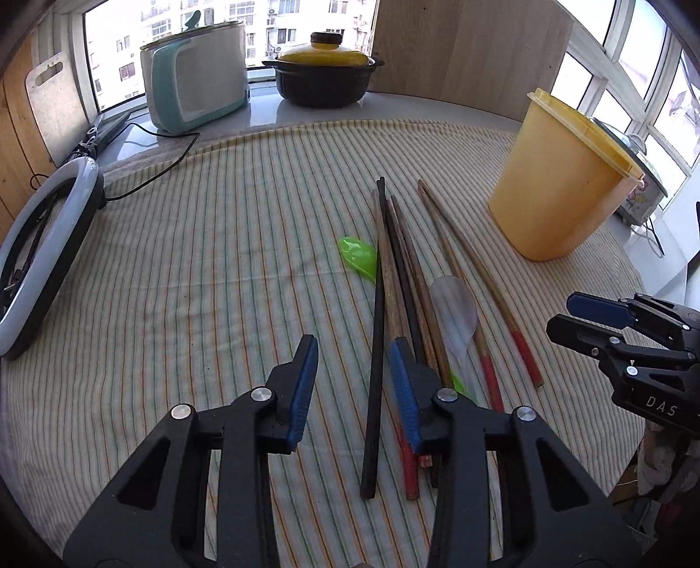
Query: Starting at the middle of the photo, does the path to the striped cloth located at (195, 285) head towards or away from the right border?
(A) away from
(B) towards
Result: (A)
Query: Would a gripper nudging the striped cloth located at (195, 285) straight to the image's vertical midline push it right or left?
(A) right
(B) left
Result: (A)
